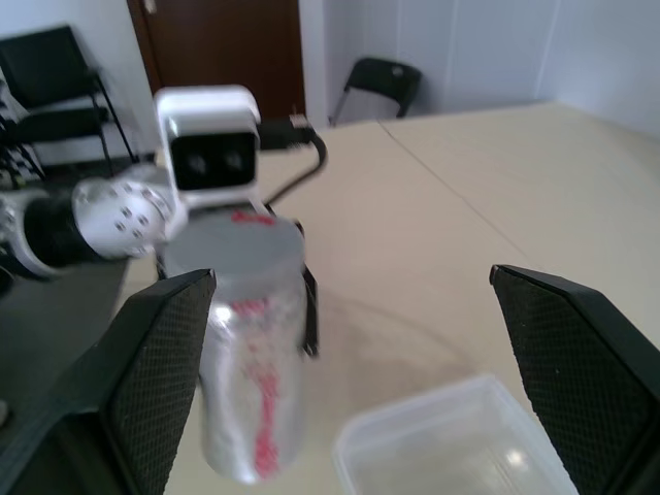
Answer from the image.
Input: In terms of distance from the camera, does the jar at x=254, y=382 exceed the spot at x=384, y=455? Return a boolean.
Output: false
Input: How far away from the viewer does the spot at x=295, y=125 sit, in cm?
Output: around 21.8 cm
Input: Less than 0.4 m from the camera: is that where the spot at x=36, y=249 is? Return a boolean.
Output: true
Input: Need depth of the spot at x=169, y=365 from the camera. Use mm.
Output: around 73 mm
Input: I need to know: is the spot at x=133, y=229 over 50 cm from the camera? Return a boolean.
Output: false
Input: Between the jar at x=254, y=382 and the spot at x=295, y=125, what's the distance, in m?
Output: around 0.134 m
